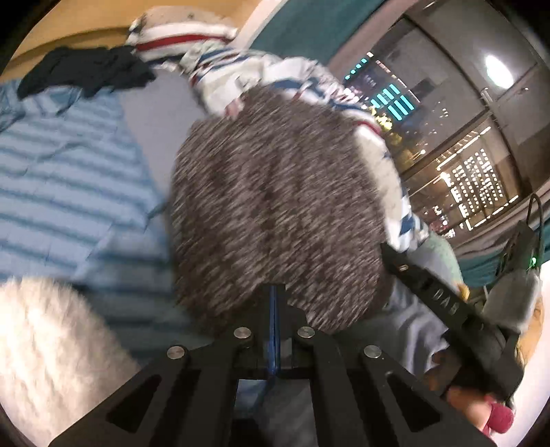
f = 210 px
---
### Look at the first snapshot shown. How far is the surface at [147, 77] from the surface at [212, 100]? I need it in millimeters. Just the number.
230

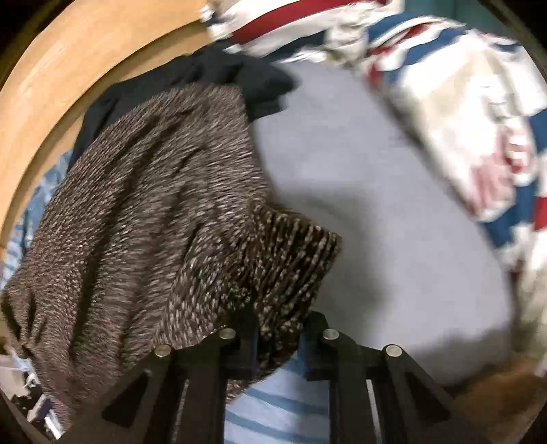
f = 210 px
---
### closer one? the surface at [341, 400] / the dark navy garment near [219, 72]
surface at [341, 400]

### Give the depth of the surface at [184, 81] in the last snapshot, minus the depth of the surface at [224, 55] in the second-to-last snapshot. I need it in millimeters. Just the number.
-140

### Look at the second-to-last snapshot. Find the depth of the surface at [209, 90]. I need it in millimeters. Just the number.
396

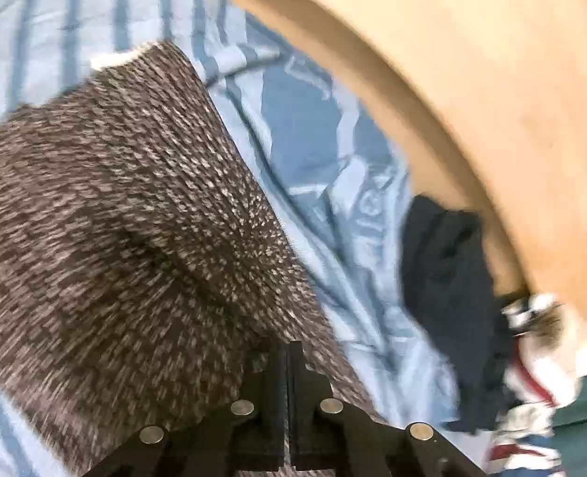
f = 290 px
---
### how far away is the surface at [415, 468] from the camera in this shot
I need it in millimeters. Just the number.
47

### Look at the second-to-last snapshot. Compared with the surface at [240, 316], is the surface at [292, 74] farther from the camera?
yes

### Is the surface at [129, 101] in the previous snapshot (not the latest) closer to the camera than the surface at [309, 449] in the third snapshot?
no

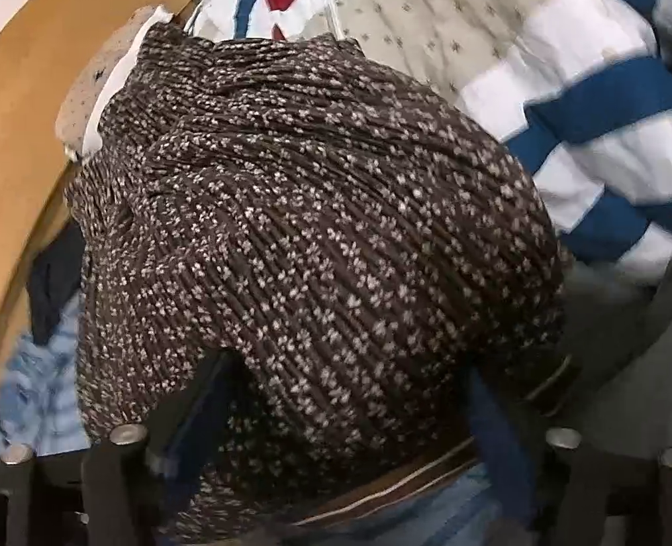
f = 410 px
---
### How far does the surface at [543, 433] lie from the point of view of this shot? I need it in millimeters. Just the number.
74

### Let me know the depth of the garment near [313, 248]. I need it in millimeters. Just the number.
109

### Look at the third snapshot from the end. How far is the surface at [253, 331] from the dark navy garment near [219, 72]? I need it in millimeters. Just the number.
357

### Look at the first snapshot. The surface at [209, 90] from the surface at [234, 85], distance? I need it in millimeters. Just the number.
62

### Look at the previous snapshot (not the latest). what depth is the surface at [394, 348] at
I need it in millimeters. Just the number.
226

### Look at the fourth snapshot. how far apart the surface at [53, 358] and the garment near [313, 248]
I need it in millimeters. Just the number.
748

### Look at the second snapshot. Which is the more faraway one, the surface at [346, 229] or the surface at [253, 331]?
surface at [346, 229]

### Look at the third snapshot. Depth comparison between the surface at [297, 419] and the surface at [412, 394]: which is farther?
surface at [412, 394]

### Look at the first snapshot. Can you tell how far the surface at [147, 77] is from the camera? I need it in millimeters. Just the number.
373

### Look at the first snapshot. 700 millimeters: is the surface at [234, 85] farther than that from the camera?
no

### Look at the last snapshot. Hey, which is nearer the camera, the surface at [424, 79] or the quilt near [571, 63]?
quilt near [571, 63]

